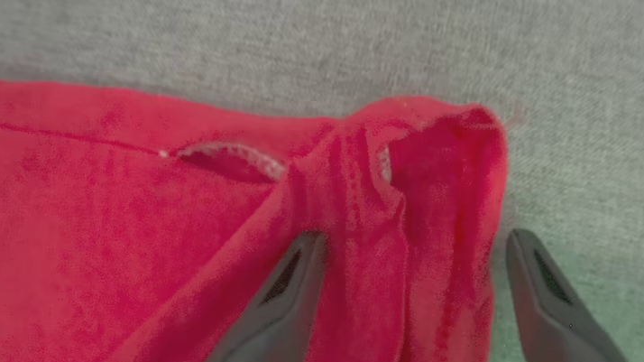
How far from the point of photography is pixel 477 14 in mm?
119

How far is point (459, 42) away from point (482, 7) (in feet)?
0.044

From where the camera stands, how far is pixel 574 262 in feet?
0.342

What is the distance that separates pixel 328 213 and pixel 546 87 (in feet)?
0.227

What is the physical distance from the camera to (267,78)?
120 mm

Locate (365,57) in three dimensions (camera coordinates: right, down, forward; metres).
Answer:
(0.012, -0.034, 0.119)

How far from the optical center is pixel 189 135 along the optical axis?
11.1 centimetres

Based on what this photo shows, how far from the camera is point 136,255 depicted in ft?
0.353

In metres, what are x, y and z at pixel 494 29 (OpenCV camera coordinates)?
(0.048, -0.043, 0.118)

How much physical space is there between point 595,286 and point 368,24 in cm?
9.2

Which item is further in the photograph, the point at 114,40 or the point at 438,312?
the point at 114,40

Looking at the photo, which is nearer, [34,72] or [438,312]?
[438,312]

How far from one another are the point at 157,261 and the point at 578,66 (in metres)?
0.119

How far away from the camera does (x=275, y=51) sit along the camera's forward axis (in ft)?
0.400

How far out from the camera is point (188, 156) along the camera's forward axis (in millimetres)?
110

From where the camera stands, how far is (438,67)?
11.7 centimetres

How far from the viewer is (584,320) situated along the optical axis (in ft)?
0.230

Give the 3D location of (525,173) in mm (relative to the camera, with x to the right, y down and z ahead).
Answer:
(53, -2, 109)

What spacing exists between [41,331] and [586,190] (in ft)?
0.437
